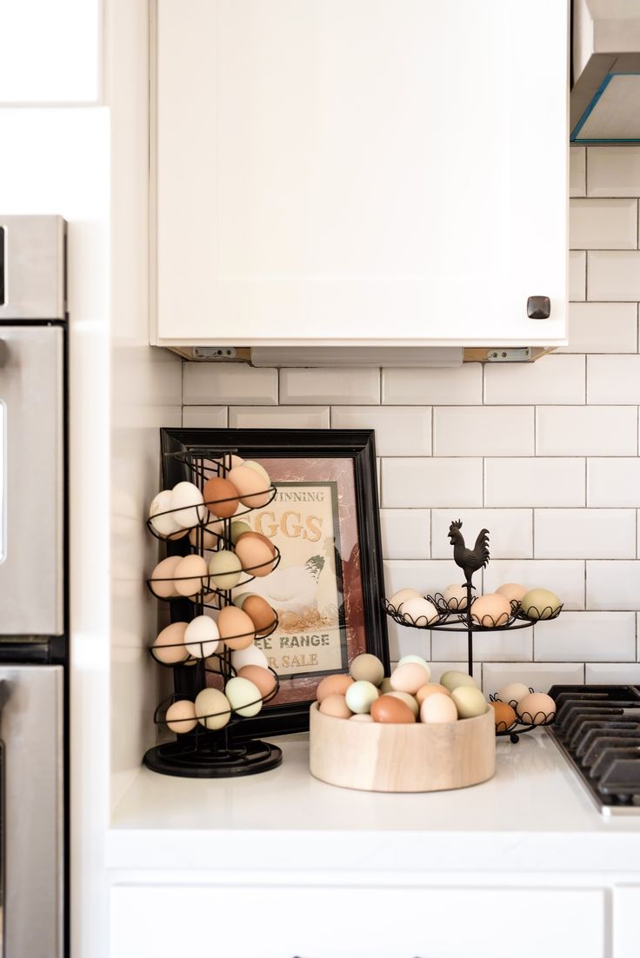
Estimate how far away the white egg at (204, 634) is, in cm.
127.1
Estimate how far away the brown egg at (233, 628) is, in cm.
128.8
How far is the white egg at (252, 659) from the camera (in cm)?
134.3
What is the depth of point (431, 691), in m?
1.25
